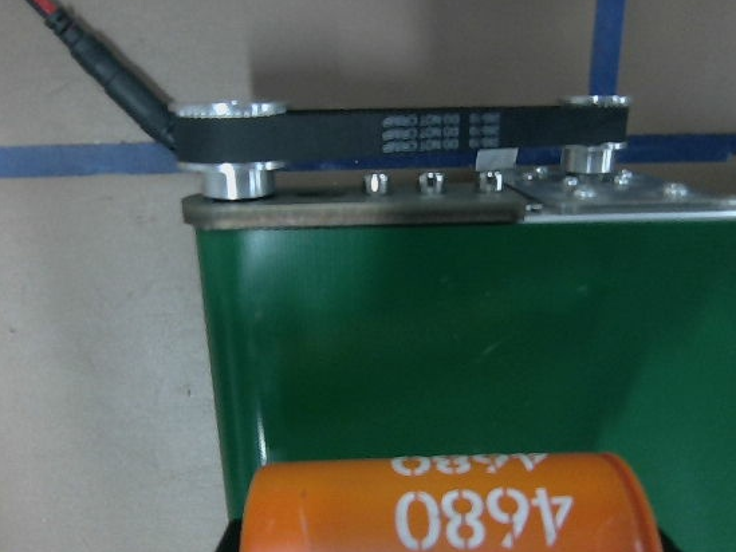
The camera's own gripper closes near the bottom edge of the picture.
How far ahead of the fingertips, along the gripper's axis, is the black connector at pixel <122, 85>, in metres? 0.045 m
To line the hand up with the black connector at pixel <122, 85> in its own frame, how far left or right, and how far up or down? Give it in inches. 3.7 in left, then 4.9 in up
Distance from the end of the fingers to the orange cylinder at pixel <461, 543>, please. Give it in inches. 1.5 in
